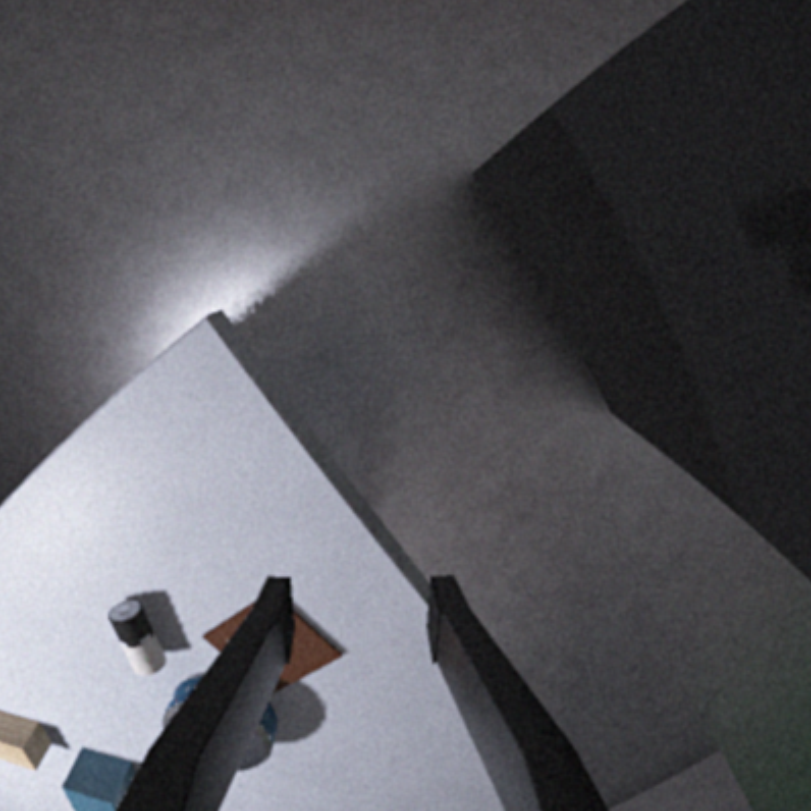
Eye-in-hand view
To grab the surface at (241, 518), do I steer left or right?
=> Left, as far as I can tell.
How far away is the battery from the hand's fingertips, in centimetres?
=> It's 22.2 centimetres.
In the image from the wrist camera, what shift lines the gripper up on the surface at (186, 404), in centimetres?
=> Go 9.6 centimetres left and 3.2 centimetres up.
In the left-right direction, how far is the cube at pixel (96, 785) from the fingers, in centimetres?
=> Just about 24.0 centimetres left.
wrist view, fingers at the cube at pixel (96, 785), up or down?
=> Needs to go down.
